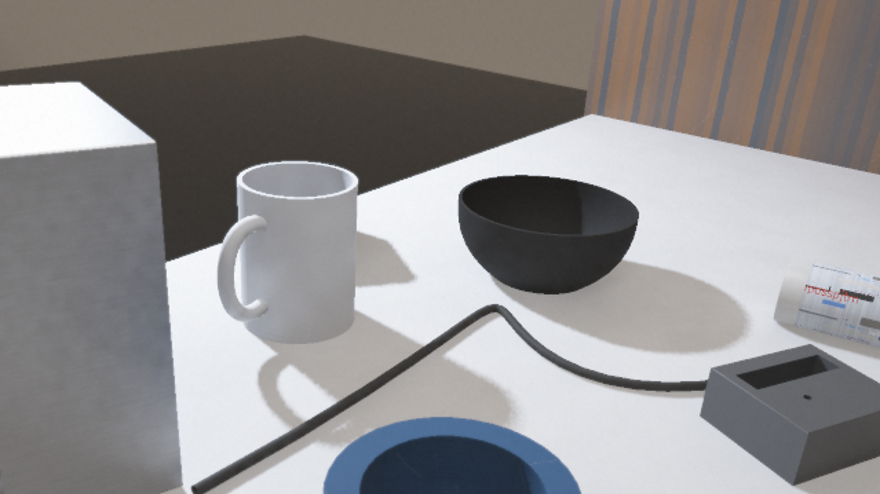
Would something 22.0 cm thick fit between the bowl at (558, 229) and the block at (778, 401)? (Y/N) N
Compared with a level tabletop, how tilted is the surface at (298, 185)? ~90 degrees
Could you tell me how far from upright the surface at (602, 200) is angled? ~4 degrees
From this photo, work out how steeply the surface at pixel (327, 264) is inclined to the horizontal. ~90 degrees
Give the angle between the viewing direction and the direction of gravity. ~68 degrees
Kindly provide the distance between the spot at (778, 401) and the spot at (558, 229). ~29.0 cm
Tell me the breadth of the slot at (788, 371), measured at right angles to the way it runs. ~1.6 cm
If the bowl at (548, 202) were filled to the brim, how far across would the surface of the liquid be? ~13.2 cm
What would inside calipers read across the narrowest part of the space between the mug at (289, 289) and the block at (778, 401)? ~22.8 cm
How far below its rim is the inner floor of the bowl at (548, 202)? ~5.7 cm
